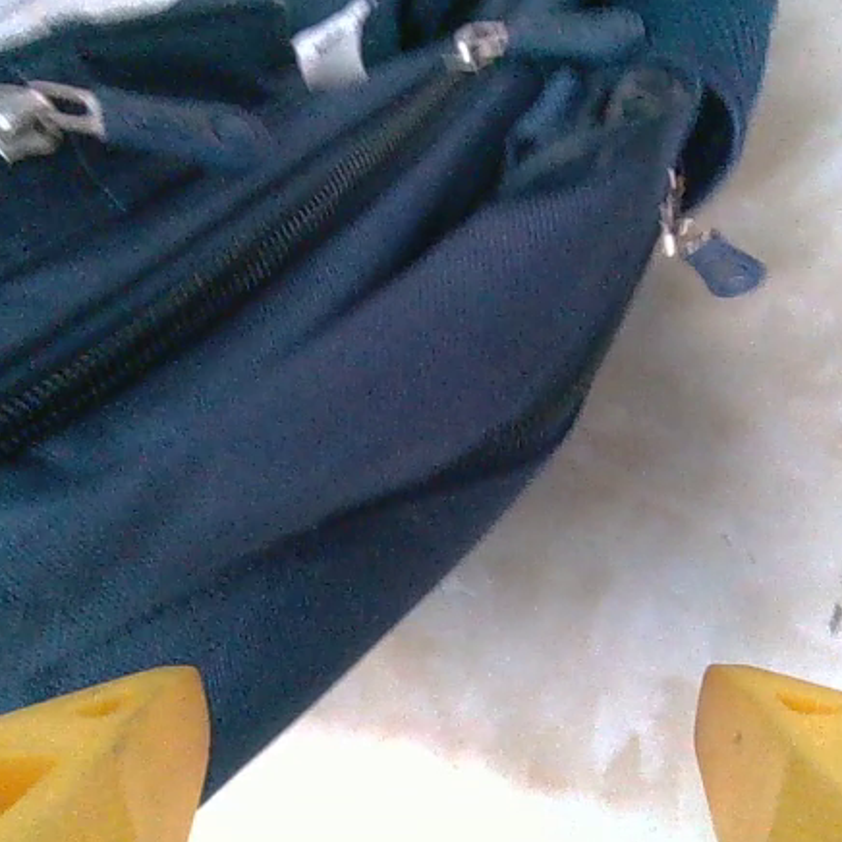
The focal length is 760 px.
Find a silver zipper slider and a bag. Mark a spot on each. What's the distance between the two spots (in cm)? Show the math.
Silver zipper slider: at (26, 120), depth ~ 14.9 cm
Bag: at (230, 292), depth ~ 14.7 cm
Difference across the image ~ 5.4 cm
Depth difference = 14.9 - 14.7 = 0.2 cm
Total distance = sqrt(difference across the image**2 + depth difference**2) = sqrt(5.4**2 + 0.2**2) = 5.4 cm
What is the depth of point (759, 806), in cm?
7.8
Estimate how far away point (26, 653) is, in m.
0.13
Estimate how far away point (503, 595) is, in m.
0.24
